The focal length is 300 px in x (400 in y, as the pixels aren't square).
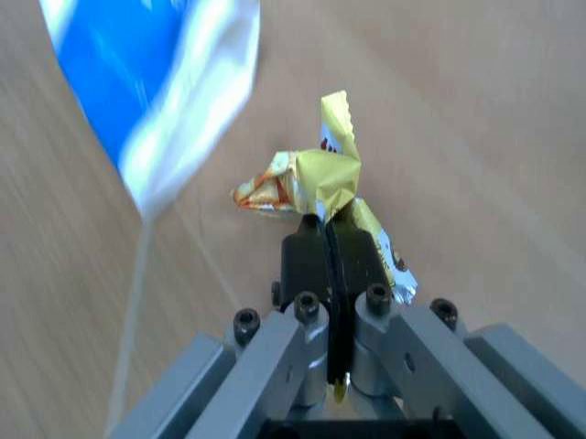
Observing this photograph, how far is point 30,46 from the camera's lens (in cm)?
27.3

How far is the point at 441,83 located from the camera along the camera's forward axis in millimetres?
212

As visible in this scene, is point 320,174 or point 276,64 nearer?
point 320,174

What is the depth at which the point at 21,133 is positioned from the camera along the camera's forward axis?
0.812 feet

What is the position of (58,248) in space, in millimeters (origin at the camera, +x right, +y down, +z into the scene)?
(-171, 15, 215)

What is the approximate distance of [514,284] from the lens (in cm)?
17.2

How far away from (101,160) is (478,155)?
0.907 ft

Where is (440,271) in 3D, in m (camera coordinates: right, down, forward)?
(0.092, 0.023, 0.179)

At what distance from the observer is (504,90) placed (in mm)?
205

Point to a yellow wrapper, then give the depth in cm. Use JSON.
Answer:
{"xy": [316, 184], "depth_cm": 13.3}

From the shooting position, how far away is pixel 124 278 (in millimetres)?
203

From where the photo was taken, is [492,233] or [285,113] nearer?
[492,233]

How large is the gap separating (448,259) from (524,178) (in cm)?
6.6

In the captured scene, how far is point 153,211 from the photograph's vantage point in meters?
0.213

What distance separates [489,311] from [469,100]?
11.0cm

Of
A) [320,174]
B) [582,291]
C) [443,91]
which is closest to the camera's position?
[320,174]

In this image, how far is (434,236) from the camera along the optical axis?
185 mm

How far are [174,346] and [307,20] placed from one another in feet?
0.690
